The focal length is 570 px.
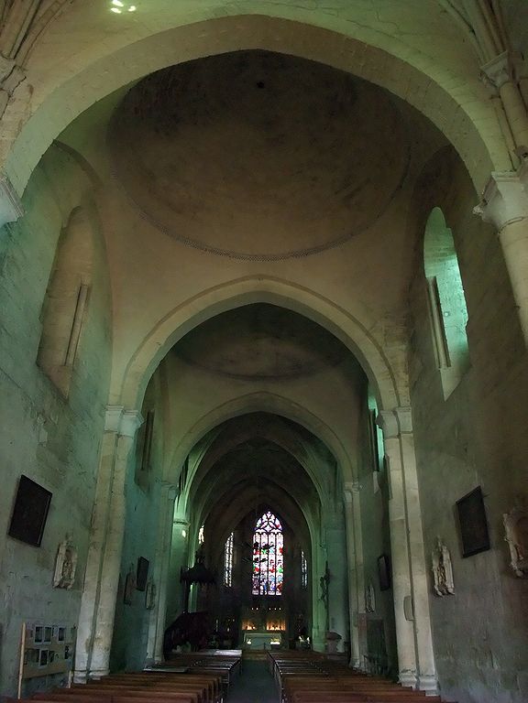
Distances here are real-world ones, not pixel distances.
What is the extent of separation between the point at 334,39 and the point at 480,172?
2.30m

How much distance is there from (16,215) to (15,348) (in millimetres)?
1999

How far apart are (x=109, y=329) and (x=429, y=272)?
5877 mm

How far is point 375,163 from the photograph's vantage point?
415 inches

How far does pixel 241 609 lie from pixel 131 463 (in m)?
26.5

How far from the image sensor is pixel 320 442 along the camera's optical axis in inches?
778

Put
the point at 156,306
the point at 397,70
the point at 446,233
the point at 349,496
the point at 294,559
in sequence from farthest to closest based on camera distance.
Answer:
the point at 294,559, the point at 349,496, the point at 156,306, the point at 446,233, the point at 397,70

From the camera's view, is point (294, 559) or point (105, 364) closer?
point (105, 364)

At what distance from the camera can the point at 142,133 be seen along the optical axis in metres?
10.3

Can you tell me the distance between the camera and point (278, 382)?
54.1 feet

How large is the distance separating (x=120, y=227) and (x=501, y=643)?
8.83 metres

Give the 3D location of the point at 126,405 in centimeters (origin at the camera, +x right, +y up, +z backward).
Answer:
(-255, -101, -1048)

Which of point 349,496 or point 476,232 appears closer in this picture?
point 476,232

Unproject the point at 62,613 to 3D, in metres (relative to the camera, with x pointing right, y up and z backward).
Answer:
(-2.86, -3.73, -8.07)

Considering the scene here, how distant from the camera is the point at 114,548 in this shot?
9578 millimetres

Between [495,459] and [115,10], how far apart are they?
637 cm

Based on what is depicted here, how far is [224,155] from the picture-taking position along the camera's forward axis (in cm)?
1142

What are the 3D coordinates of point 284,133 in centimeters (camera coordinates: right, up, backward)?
(41, 434, -1128)

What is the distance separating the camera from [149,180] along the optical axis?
35.7 feet

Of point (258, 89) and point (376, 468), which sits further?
point (376, 468)

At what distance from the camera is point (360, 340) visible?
36.0ft

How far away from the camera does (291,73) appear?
1051cm

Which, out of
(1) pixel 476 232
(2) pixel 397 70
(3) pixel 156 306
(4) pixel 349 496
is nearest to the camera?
(2) pixel 397 70
